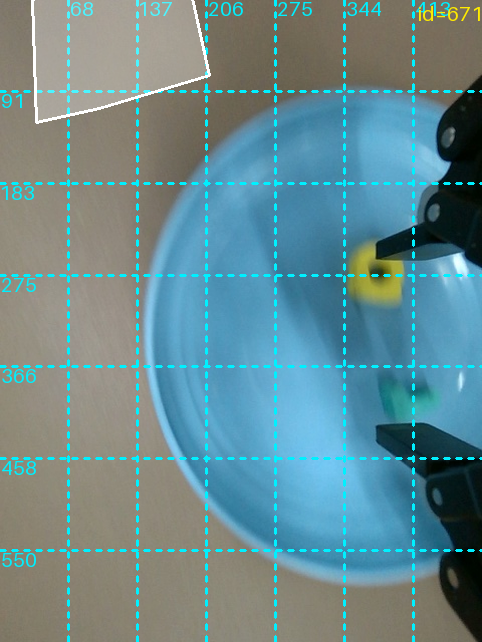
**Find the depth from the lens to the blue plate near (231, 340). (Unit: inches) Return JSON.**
{"value_in": 6.3}

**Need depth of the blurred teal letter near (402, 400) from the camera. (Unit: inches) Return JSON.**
{"value_in": 6.8}

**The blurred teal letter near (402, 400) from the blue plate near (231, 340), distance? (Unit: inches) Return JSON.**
{"value_in": 3.2}

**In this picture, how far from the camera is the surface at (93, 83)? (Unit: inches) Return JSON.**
{"value_in": 6.2}

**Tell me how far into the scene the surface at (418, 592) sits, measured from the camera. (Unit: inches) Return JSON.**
{"value_in": 7.3}

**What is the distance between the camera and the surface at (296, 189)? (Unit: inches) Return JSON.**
{"value_in": 6.5}

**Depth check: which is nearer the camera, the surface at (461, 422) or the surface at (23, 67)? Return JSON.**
{"value": "surface at (23, 67)"}

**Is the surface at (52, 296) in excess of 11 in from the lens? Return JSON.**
{"value": false}

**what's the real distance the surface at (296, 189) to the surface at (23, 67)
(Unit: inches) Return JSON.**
{"value_in": 4.7}

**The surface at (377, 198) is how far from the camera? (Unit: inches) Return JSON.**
{"value_in": 6.9}

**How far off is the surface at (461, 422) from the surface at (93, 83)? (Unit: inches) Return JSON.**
{"value_in": 8.7}

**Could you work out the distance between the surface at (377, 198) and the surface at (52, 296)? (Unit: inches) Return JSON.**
{"value_in": 5.7}

